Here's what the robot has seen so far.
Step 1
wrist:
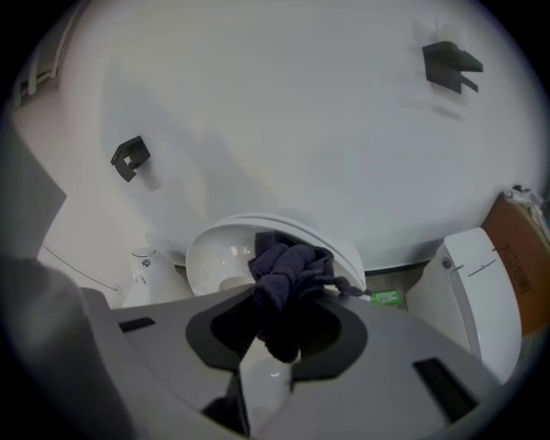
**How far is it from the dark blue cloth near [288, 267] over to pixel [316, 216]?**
Straight line: 42.0 cm.

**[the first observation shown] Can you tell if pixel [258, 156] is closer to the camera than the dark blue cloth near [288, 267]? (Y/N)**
N

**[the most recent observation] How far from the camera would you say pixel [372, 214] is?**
Around 43.3 cm.

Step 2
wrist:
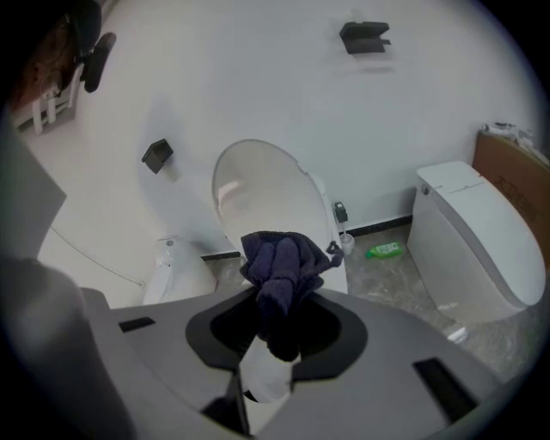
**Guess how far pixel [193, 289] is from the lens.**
83.1 cm, roughly.

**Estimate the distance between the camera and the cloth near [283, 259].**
The depth is 9.3 cm.

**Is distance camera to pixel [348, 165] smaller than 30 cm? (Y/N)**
N

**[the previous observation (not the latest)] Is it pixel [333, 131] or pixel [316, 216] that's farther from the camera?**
Looks like pixel [316, 216].

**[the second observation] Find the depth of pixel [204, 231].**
Depth: 104.2 cm.

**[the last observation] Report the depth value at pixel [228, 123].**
The camera is 49.1 cm from pixel [228, 123].

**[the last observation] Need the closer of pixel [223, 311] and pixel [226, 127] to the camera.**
Looks like pixel [223, 311].

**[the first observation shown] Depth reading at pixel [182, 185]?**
The camera is 46.9 cm from pixel [182, 185].

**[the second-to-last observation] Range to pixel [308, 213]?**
It's about 47.6 cm away.

